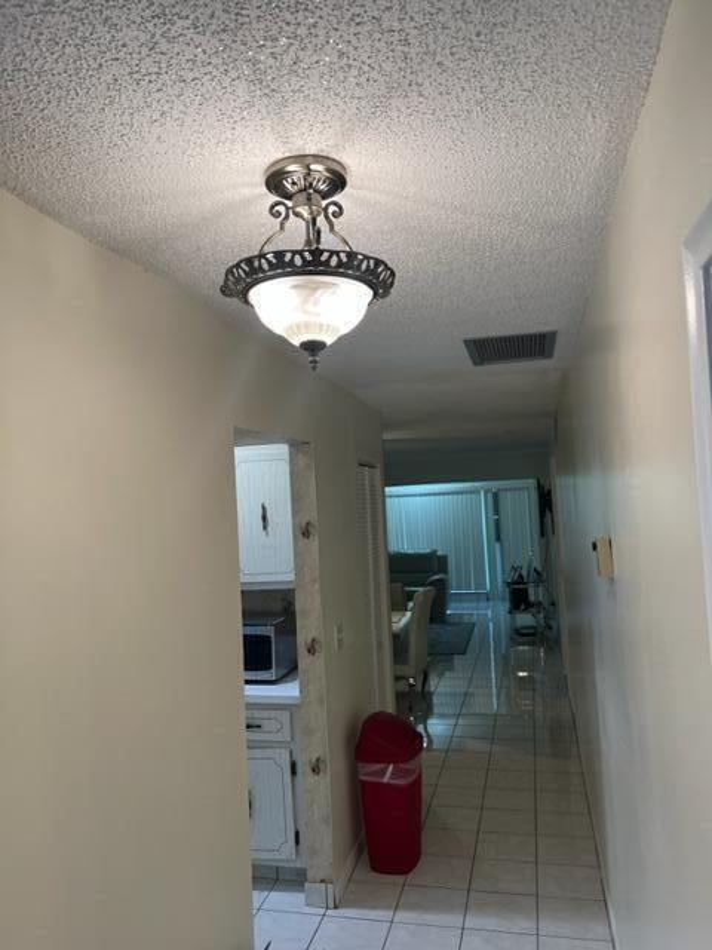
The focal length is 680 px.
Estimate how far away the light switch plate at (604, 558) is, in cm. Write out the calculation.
Endpoints: (601, 535), (606, 580)
True span ≈ 12.7 cm
Span in the image = sqrt((606 - 601)^2 + (580 - 535)^2) = 45 px
Distance from the camera = focal length * true span / span in the image = 680 * 12.7 / 45 = 191.9 cm
